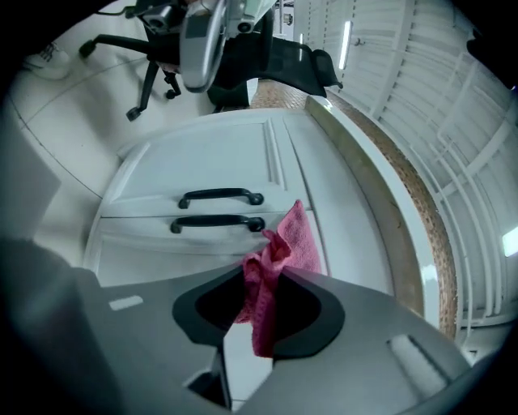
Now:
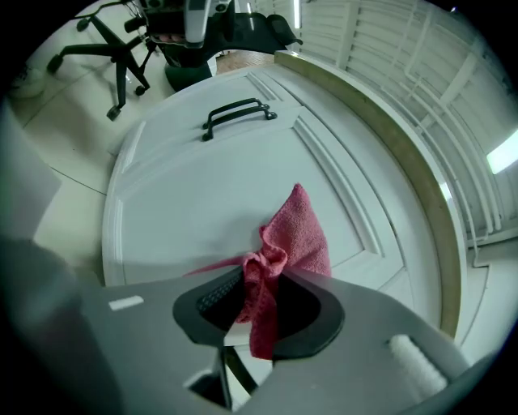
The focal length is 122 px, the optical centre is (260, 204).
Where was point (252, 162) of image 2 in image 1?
hidden
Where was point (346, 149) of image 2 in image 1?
hidden
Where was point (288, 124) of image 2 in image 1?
hidden
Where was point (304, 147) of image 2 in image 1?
hidden
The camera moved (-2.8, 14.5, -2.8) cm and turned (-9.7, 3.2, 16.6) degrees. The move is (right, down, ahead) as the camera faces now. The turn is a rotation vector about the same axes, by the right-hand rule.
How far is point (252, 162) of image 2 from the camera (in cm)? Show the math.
In image 1: hidden, so can't triangulate
Estimated depth ≈ 15.2 cm
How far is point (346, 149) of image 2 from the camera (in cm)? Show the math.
In image 1: hidden, so can't triangulate
Estimated depth ≈ 14.3 cm
